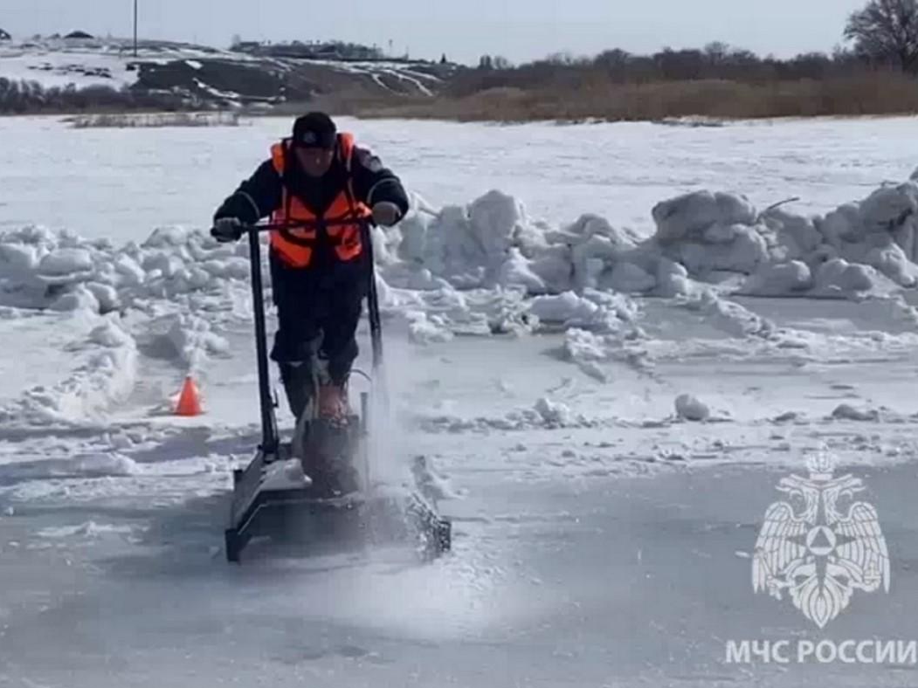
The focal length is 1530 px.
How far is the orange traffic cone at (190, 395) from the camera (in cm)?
761.7
